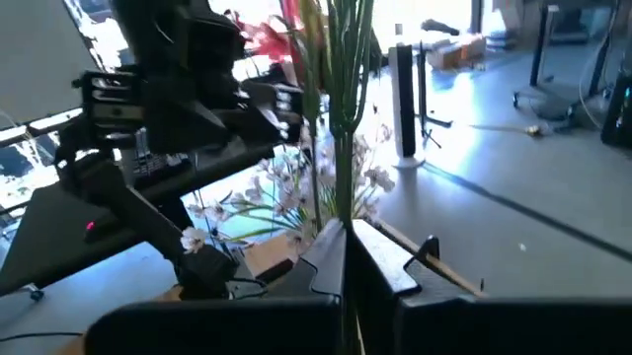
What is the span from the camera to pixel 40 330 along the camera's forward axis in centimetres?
173.7

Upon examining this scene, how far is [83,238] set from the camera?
2.700ft

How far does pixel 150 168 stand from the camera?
2.833 feet

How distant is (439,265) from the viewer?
0.62 metres

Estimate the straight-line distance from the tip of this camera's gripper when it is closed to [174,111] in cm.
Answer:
17.7

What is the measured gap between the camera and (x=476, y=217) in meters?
1.96

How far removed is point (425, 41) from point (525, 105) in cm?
137.1

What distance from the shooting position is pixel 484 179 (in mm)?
2264

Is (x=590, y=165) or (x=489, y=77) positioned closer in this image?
(x=590, y=165)

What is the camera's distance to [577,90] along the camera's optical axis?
295.4cm

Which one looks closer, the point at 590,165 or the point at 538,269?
the point at 538,269

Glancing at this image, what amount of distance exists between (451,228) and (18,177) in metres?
3.28

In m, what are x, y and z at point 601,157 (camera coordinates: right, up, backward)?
(1.951, 0.141, -2.217)

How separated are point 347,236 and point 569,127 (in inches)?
130.05

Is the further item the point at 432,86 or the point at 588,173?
the point at 432,86

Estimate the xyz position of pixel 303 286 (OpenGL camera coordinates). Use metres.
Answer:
(-0.004, -0.021, -0.062)

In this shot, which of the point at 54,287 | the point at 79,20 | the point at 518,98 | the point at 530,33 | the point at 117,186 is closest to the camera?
the point at 117,186

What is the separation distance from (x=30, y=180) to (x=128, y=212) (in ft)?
9.60

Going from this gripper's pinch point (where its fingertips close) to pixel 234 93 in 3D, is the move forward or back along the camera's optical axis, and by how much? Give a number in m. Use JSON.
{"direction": "forward", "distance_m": 0.167}

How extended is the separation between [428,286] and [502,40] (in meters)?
5.00

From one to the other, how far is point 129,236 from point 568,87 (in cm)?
374.6

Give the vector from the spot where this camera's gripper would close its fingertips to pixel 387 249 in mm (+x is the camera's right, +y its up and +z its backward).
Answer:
(6, 1, 30)

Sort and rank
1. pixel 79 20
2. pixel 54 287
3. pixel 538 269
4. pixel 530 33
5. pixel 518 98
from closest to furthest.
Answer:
pixel 538 269 < pixel 54 287 < pixel 79 20 < pixel 518 98 < pixel 530 33

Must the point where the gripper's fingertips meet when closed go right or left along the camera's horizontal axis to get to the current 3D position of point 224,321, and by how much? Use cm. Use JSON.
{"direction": "left", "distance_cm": 2.1}

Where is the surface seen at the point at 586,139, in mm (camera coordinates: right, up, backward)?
(2027, 292, -2441)

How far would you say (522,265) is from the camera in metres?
1.60

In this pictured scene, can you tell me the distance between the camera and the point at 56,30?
2245 millimetres
